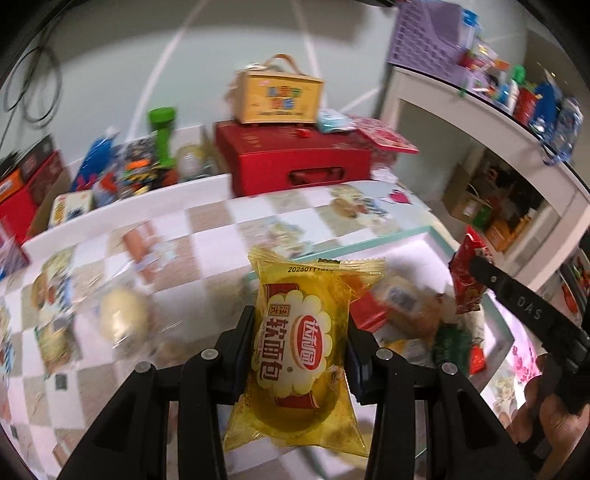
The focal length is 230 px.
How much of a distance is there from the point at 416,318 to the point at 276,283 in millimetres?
175

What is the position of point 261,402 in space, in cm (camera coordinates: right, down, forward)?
(-1.3, 5.7, 7.3)

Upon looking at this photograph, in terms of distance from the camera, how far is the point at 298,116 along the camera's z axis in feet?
1.647

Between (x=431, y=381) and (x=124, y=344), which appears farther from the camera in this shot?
(x=124, y=344)

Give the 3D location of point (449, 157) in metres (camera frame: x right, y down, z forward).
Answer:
(1.037, -0.641, 1.150)

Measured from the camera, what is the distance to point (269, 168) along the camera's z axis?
1.309 ft

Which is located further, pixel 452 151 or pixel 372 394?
pixel 452 151

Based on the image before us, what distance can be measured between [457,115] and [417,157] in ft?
2.191

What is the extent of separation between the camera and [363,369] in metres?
0.071

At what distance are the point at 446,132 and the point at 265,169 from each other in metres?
1.203

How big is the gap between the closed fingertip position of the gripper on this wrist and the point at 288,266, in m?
0.042

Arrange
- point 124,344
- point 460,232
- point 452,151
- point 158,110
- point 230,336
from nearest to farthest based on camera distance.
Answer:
point 230,336 → point 124,344 → point 158,110 → point 452,151 → point 460,232

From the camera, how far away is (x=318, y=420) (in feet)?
0.237

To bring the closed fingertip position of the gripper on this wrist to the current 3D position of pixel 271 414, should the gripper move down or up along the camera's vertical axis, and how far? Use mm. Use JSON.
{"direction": "down", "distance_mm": 27}

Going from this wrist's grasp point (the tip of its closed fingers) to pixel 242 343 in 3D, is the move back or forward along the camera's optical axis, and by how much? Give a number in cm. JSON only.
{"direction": "back", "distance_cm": 4.6}

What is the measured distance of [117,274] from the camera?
21.0 centimetres

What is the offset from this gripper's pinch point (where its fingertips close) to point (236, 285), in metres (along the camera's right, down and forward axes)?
(-0.063, 0.000, 0.112)

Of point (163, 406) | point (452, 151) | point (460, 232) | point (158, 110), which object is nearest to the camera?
point (163, 406)

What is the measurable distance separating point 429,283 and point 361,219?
0.474 ft

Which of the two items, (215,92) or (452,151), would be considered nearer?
(215,92)

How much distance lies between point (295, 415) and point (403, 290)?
0.608ft

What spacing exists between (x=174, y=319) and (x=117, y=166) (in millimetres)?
426

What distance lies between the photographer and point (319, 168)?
0.458 metres

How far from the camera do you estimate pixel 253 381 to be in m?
0.077

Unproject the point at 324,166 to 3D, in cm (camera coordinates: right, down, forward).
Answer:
(6.5, -18.7, 45.8)

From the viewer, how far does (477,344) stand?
0.186 m

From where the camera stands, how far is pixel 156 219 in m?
0.276
